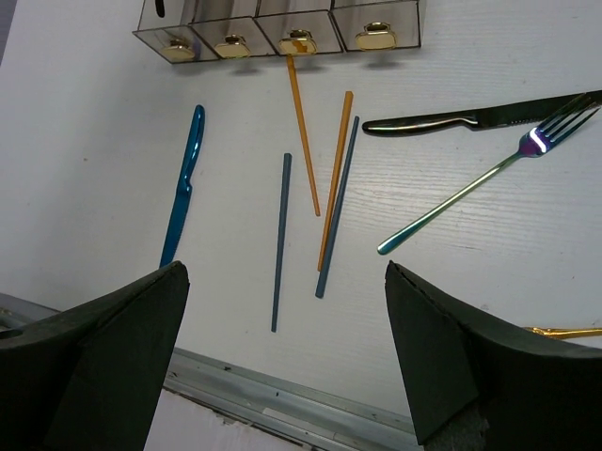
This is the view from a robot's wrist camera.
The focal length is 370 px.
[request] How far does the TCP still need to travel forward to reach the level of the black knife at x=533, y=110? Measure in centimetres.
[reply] 20.6 centimetres
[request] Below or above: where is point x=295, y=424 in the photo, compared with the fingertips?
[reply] below
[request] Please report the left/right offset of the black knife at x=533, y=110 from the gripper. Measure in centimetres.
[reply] 21.0 centimetres to the right
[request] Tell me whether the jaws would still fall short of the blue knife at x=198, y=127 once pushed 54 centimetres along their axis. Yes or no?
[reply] no
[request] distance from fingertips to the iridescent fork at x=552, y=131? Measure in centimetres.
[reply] 29.5 centimetres
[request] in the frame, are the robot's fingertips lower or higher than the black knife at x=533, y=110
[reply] lower
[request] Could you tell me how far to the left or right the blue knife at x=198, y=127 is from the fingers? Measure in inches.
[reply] 4.8 inches to the left
